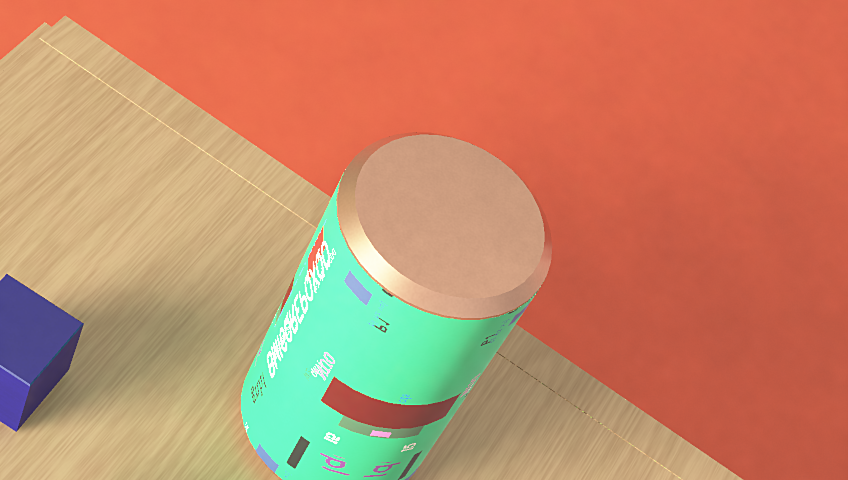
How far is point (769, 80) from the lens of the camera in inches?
46.17

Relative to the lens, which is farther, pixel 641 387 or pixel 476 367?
pixel 641 387

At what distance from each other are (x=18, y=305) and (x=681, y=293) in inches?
22.07

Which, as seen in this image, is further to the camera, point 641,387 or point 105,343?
point 641,387

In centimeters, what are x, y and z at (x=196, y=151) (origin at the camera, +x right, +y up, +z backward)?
(-8.4, 3.3, -64.6)

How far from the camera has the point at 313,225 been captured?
25.33 inches

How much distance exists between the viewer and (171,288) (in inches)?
23.92

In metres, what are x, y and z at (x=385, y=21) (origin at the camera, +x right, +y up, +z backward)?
(-0.024, 0.135, -1.086)

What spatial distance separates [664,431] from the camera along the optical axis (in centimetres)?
64.1

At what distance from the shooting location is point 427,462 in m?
0.600

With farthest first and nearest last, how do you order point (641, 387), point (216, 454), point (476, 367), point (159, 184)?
point (641, 387) → point (159, 184) → point (216, 454) → point (476, 367)

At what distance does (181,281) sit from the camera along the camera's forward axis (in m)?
0.611

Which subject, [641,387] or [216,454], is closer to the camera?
[216,454]

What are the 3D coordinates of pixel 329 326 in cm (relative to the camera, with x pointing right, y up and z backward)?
(-2.8, -2.5, -51.3)

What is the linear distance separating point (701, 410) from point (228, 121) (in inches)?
12.36

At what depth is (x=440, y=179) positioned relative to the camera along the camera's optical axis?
0.511 m

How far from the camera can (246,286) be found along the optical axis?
0.618m

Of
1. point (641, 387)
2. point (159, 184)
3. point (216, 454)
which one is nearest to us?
point (216, 454)

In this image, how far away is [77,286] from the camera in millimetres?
595

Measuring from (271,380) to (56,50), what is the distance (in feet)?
0.576

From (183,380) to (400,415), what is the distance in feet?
0.305

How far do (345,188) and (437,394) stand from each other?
0.071 m

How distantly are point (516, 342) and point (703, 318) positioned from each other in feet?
1.339
